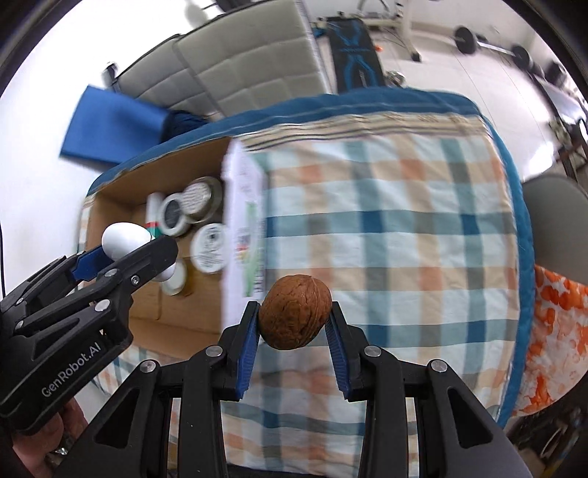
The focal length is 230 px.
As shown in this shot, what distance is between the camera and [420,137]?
0.819 feet

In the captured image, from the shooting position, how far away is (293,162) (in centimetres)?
31.2

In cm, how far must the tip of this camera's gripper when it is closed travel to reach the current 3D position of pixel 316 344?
16.8

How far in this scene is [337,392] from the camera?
25.2 cm

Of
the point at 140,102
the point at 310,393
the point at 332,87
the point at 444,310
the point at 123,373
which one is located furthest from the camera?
the point at 332,87

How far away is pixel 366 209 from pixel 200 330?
0.985ft

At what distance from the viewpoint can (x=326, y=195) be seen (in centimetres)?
29.4

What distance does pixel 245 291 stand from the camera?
0.238 meters

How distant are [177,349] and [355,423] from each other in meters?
0.301

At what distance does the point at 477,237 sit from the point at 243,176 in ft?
1.013

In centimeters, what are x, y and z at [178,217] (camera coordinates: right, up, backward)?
(-18.1, 5.2, -33.1)

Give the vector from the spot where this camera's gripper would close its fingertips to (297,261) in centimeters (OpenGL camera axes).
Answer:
(0.7, 2.1, -16.5)

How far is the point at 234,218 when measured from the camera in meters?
0.218

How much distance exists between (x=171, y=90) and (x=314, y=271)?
2.994 ft

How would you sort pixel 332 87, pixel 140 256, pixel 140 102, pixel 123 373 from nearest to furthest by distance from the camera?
pixel 140 256 < pixel 123 373 < pixel 140 102 < pixel 332 87

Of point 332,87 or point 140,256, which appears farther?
point 332,87

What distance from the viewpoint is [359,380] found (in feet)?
0.208

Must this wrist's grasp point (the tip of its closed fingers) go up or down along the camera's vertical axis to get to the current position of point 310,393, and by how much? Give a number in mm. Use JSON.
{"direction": "down", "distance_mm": 159}

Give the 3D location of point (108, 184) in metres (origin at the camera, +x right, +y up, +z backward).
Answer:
(-0.331, 0.118, -0.300)

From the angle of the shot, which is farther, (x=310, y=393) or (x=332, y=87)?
(x=332, y=87)

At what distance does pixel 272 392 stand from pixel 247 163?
31.0cm

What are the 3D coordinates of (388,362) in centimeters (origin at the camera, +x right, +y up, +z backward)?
(3.3, -3.9, -6.5)

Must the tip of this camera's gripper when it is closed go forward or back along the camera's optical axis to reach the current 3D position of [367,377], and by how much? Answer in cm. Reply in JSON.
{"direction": "back", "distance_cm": 6.4}

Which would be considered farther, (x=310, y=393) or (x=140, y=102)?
(x=140, y=102)

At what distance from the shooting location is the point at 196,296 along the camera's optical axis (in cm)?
32.8

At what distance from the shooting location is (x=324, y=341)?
269mm

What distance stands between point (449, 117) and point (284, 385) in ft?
1.480
